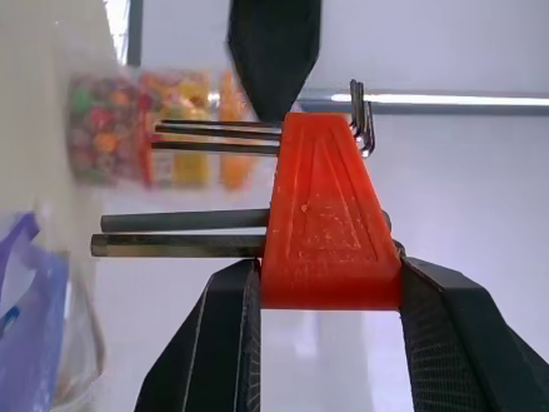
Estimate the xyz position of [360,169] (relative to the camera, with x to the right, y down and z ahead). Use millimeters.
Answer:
(22, -9, 128)

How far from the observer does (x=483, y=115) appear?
35.26 inches

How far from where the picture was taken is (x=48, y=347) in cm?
24.6

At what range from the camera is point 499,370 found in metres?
0.06

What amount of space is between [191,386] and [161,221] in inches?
2.30

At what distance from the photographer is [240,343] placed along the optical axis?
2.70 inches

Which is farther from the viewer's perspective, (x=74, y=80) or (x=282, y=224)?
(x=74, y=80)

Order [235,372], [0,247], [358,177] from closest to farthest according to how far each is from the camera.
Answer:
[235,372] → [358,177] → [0,247]

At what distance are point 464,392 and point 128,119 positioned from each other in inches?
19.62

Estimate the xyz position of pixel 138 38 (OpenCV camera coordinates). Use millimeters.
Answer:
(-239, -294, 869)

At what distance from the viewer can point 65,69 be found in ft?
1.68

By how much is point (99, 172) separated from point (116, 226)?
0.45 meters

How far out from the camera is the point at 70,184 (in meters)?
0.51

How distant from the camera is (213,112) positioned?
1.686 feet

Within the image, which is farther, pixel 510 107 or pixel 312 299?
pixel 510 107

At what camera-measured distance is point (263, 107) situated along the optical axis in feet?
0.43

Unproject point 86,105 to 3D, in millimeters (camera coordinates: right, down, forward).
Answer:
(-199, -106, 518)

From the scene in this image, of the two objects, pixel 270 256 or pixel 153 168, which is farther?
pixel 153 168

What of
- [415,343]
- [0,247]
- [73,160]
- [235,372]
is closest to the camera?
[235,372]

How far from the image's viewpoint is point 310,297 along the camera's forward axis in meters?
0.10

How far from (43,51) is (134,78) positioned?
0.10m

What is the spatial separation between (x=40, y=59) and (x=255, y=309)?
1.447 feet

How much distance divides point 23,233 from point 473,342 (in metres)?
0.22
